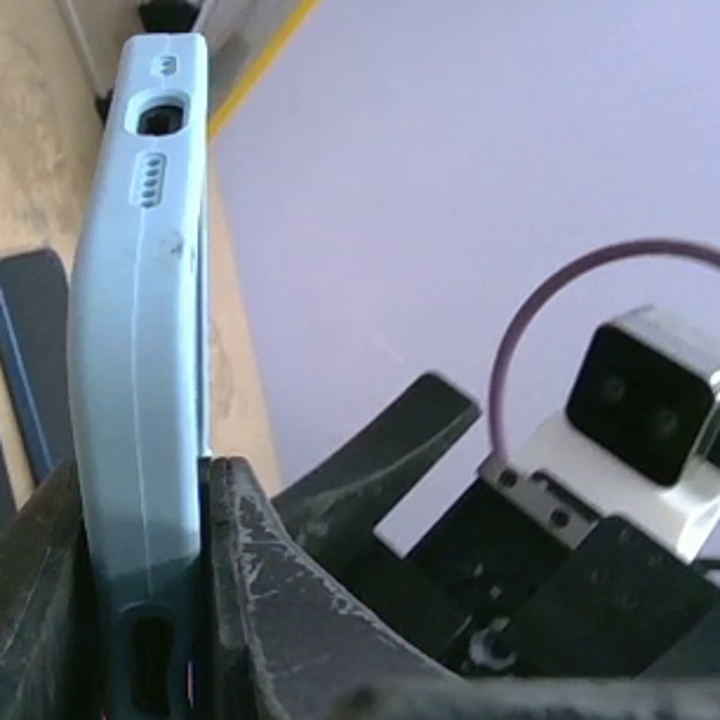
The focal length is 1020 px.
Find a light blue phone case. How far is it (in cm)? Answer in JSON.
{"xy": [137, 274], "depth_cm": 9.7}
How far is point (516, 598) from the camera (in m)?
0.298
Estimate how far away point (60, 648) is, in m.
0.086
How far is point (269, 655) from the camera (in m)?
0.076
